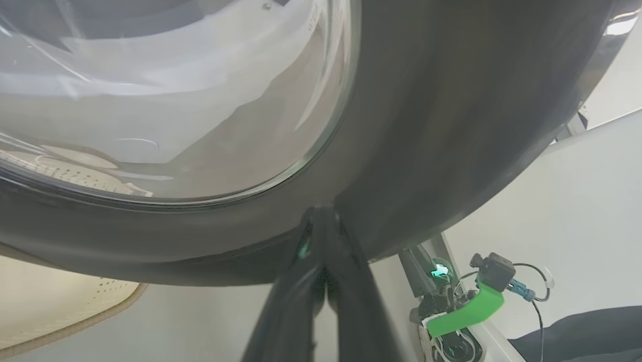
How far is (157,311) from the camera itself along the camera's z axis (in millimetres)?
581

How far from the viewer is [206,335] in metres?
0.62

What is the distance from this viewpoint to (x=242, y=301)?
0.70m

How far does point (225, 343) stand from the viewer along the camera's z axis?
64.1cm

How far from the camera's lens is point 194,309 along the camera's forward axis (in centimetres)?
62.8

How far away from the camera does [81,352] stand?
0.49 m

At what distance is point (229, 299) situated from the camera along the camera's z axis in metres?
0.69

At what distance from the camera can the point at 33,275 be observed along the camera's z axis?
491mm

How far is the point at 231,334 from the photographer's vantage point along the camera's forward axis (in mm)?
657
